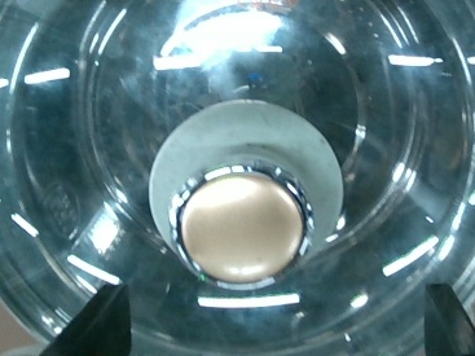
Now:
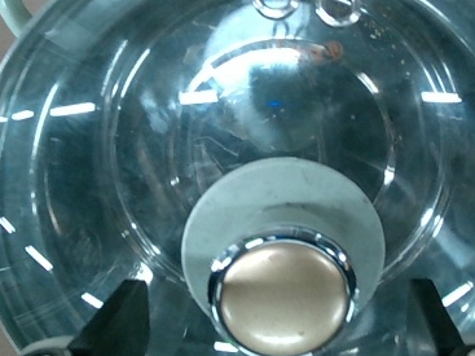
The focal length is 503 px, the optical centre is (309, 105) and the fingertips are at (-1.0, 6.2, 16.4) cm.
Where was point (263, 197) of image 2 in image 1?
[224, 138]
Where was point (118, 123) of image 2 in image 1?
[93, 88]
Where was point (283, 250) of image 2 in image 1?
[242, 181]
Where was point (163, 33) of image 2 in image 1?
out of view
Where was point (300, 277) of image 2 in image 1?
[258, 207]
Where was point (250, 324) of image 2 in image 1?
[210, 250]
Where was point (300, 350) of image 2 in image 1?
[260, 275]
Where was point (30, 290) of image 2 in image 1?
[18, 256]
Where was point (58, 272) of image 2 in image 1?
[43, 237]
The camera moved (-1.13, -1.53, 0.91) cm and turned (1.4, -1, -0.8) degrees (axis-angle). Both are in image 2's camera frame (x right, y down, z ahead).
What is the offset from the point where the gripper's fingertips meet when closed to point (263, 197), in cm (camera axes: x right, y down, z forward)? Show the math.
In image 1: (224, 138)
Lens distortion: small
Without the rotation = (224, 138) rotated by (-1.4, 1, 0.8) degrees = (232, 149)
Parallax in y = 149 − 197 = -48 px
Pixels from centre = 149 − 105 = 44 px
Depth = (focal length × move down − pixels from centre × move ahead) / parallax = (503 × (-1.53) − 44 × 0.91) / (-48) = (-769.59 − 40.04) / (-48) = -809.63 / (-48) = 16.9 cm
Right of the camera = (x − centre x) × depth / focal length = (263 − 309) × 16.9 / 503 = -1.5 cm
Down from the camera = (y − centre y) × depth / focal length = (197 − 105) × 16.9 / 503 = 3.1 cm
Offset = (right, down, depth) − fingertips = (-1.5, 3.1, 16.9) − (-1.0, 6.2, 16.4) = (-0.5, -3.1, 0.5) cm
Would closing now pinch that exact spot? no
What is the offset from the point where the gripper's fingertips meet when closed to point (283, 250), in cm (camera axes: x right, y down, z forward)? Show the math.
In image 1: (242, 181)
Lens distortion: small
Without the rotation = (242, 181) rotated by (-1.4, 1, 0.8) degrees = (250, 193)
Parallax in y = 193 − 250 = -57 px
Pixels from centre = 193 − 105 = 88 px
Depth = (focal length × move down − pixels from centre × move ahead) / parallax = (503 × (-1.53) − 88 × 0.91) / (-57) = (-769.59 − 80.08) / (-57) = -849.67 / (-57) = 14.9 cm
Right of the camera = (x − centre x) × depth / focal length = (283 − 309) × 14.9 / 503 = -0.8 cm
Down from the camera = (y − centre y) × depth / focal length = (250 − 105) × 14.9 / 503 = 4.3 cm
Offset = (right, down, depth) − fingertips = (-0.8, 4.3, 14.9) − (-1.0, 6.2, 16.4) = (0.2, -1.9, -1.5) cm
Would closing now pinch that exact spot? no
